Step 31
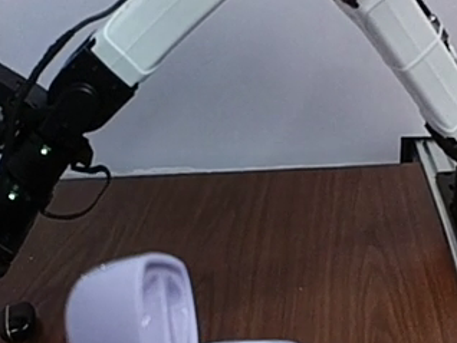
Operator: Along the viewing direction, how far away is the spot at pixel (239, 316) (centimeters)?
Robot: Around 47.9 cm.
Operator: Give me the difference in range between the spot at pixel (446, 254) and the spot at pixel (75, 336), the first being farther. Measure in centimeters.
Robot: Around 42.9 cm.
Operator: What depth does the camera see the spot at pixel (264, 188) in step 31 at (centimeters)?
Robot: Around 69.0 cm.
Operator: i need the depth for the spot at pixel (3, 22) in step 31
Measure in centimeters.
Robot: Around 76.8 cm.
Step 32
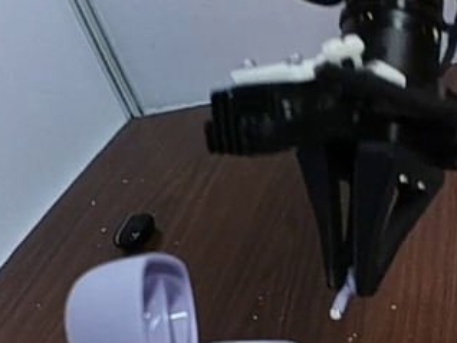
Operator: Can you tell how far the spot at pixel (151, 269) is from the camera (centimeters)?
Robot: Around 8.3 cm.
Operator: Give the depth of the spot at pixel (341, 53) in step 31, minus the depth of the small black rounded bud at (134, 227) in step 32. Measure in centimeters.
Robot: 12.6 cm.
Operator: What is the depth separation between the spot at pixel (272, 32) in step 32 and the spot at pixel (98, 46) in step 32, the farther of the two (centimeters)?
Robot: Around 12.5 cm.
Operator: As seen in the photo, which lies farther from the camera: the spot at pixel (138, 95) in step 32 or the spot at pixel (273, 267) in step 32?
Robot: The spot at pixel (138, 95) in step 32.
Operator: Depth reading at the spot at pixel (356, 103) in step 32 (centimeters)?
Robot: Around 19.9 cm.
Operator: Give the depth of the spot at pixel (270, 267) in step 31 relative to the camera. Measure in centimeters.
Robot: Around 53.8 cm.
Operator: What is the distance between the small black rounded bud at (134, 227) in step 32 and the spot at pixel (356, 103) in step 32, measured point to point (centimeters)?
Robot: Around 41.6 cm.
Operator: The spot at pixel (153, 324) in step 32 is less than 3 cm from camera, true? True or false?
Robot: False.
